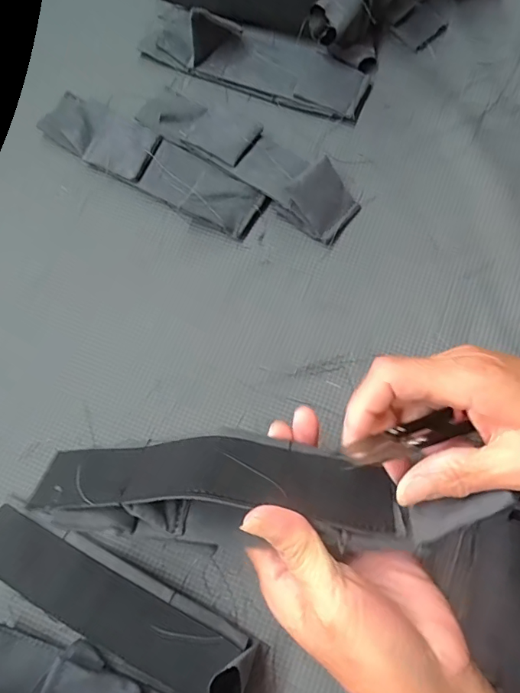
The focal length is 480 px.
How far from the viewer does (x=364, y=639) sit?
18.7cm

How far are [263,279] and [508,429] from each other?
0.215 meters

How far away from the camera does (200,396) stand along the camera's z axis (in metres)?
0.341

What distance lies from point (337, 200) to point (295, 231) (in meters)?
0.039

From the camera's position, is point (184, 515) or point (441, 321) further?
point (441, 321)

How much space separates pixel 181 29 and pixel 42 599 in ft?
1.523

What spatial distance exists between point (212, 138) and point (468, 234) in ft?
0.709

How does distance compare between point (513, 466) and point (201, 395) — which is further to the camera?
point (201, 395)

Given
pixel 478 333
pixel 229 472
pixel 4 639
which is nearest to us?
pixel 229 472

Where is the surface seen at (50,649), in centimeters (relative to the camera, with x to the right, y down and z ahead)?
(-12.8, 18.5, 29.2)

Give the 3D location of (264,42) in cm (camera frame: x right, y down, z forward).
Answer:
(0.4, -27.2, 42.6)

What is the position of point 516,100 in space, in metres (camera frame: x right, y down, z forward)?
(0.218, -0.209, 0.405)

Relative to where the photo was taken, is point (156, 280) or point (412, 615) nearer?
point (412, 615)

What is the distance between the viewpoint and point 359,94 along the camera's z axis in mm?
406

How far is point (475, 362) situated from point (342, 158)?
0.819ft

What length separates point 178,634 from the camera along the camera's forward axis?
0.937ft

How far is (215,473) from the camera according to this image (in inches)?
8.75

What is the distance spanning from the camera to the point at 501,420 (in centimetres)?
19.8

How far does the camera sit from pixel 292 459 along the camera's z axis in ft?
0.784

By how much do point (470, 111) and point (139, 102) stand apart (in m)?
0.283

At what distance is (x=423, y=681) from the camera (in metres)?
0.186

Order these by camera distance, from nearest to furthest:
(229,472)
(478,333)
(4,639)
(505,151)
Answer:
(229,472) < (4,639) < (478,333) < (505,151)

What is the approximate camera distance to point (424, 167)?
0.394 m
